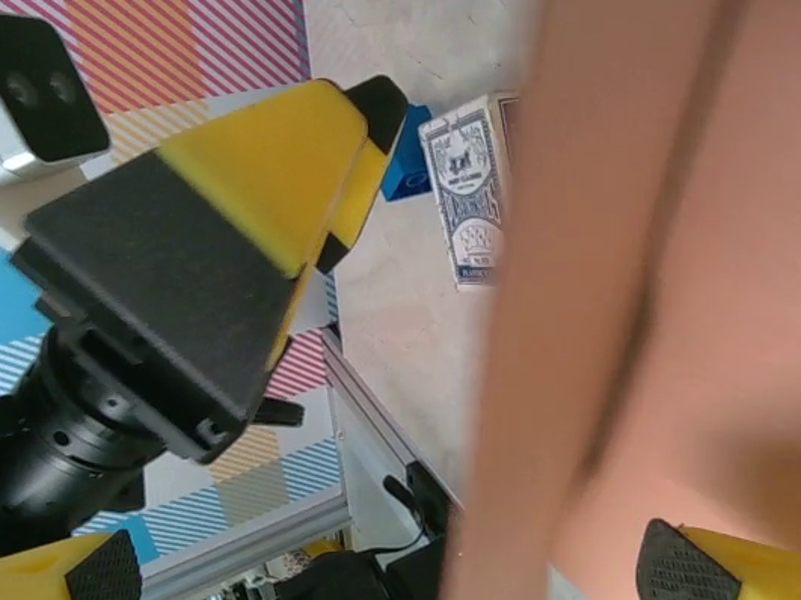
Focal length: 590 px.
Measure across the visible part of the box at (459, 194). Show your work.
Physical size: about 8.6 cm
Edges: (451, 265), (470, 101)
Size in the image = sqrt((470 - 451)^2 + (265 - 101)^2) = 165 px
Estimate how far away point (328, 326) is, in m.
0.675
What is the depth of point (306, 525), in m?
0.783
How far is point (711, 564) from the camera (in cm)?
7.4
